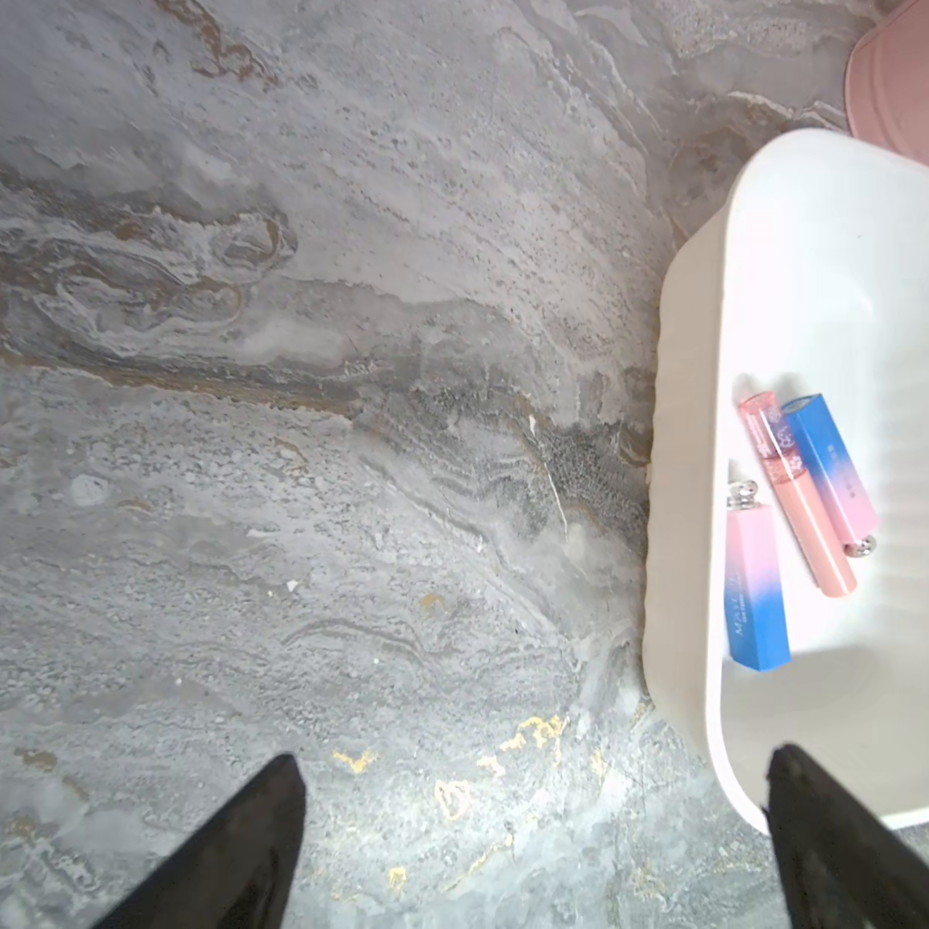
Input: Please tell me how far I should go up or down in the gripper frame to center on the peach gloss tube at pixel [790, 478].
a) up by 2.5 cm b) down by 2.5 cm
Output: b
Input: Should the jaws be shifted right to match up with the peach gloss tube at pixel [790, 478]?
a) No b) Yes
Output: b
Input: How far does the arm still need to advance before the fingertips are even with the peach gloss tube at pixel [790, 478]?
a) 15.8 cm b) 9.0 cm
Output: a
